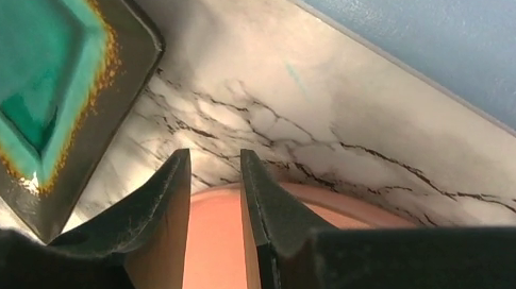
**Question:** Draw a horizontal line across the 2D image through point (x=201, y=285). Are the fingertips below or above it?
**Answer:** The fingertips appear above point (x=201, y=285) in the 2D image.

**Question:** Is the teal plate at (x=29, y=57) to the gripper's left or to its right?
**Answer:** Hmm, left.

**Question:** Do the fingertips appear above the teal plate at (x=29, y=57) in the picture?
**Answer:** No.

